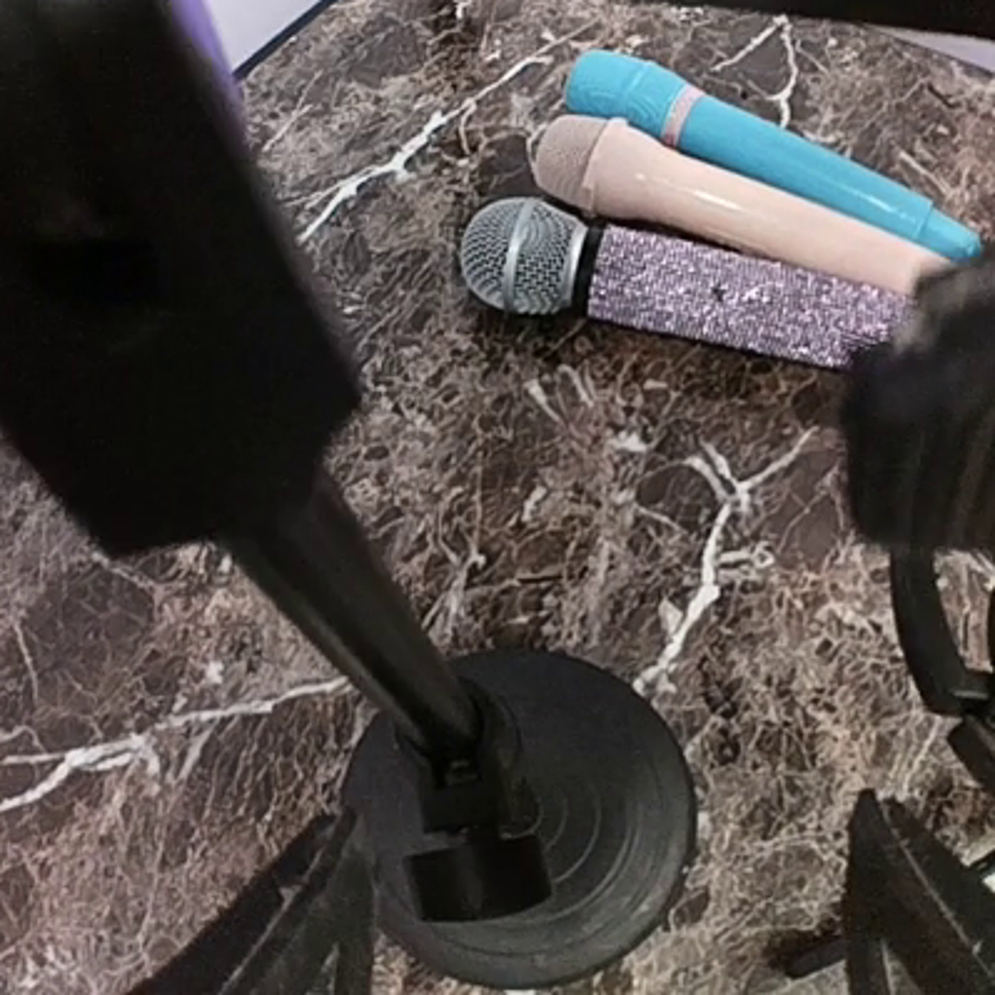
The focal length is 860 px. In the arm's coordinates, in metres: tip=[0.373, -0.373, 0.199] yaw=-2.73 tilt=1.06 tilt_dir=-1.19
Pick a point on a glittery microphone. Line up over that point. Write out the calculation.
Glittery microphone: pixel (529, 260)
Going straight down, the gripper lands at: (585, 913)
Error right in the picture ≈ -0.021 m
Error up in the picture ≈ 0.238 m
Picture right, in the arm's axes = (cos(yaw), sin(yaw)) = (cos(-2.73), sin(-2.73)) = (-0.916, -0.400)
Picture up, in the arm's axes = (-sin(yaw), cos(yaw)) = (0.400, -0.916)
Move = error right · picture right + error up · picture up = -0.021 · (-0.916, -0.400) + 0.238 · (0.400, -0.916) = (0.114, -0.210) m
Goal = tip + move = (0.373, -0.373) + (0.114, -0.210) = (0.487, -0.583) m
Distance to move = √(0.114² + (-0.210)²) = 0.239 m
Already lined up (within 0.02 m)? 0.239 ≥ 0.02, so no
